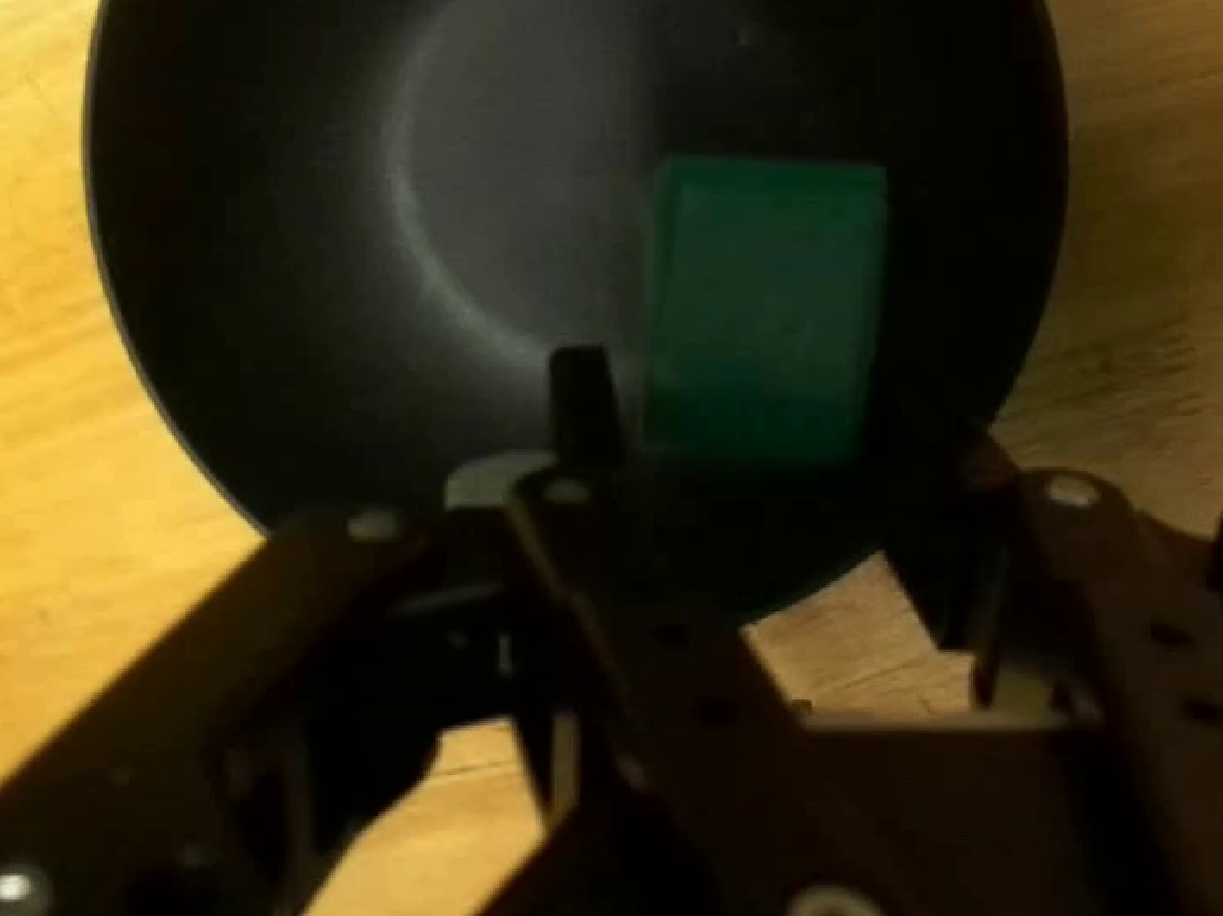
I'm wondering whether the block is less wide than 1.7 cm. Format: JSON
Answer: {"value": false}
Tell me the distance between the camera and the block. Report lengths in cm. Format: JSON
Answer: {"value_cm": 16.0}
